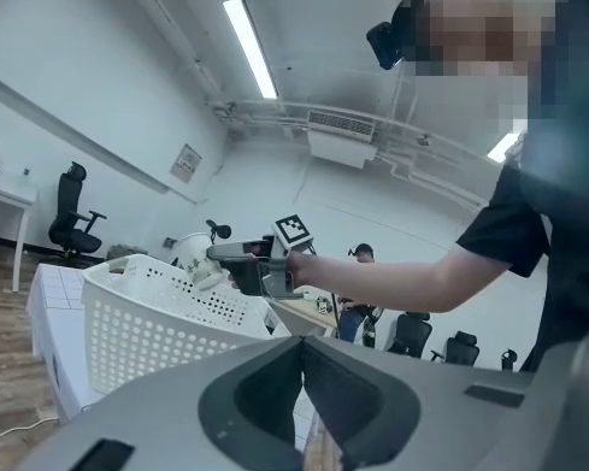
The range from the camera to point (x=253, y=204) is 3.07 metres.
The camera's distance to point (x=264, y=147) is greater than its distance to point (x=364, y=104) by 1.19 metres.
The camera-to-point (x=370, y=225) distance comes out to 2.63 metres.
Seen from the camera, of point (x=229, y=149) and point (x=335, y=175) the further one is point (x=229, y=149).
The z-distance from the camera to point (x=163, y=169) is 2.40 metres.
